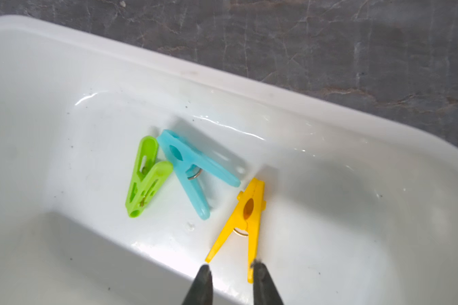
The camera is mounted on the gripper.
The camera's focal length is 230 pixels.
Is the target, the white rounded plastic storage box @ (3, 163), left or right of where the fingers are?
left
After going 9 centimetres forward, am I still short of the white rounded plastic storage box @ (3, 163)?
No.
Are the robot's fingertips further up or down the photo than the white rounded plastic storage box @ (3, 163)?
Down.
